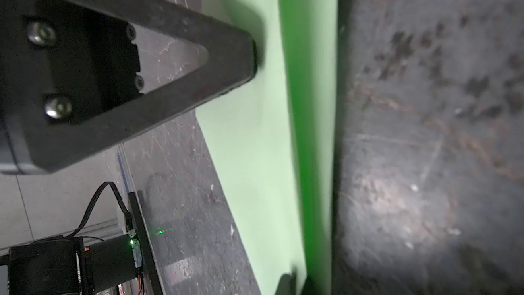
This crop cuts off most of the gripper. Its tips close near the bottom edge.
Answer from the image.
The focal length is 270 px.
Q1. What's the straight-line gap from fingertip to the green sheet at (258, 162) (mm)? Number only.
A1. 46

